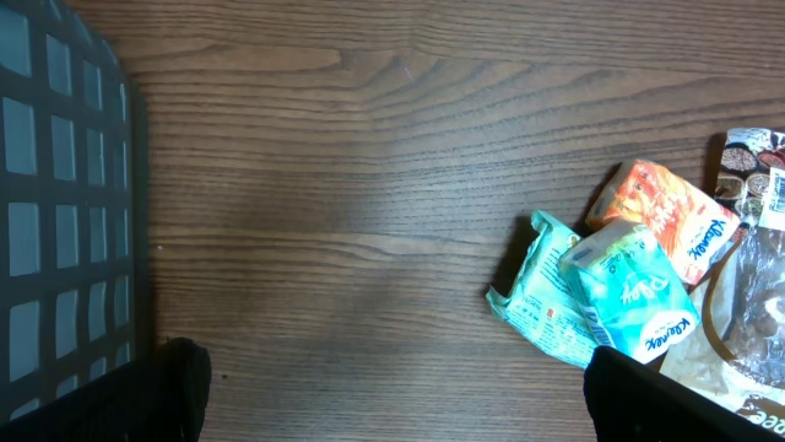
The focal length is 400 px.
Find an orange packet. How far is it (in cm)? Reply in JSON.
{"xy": [647, 197], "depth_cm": 25.1}
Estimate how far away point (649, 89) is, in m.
0.276
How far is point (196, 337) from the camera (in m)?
0.263
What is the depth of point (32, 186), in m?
0.145
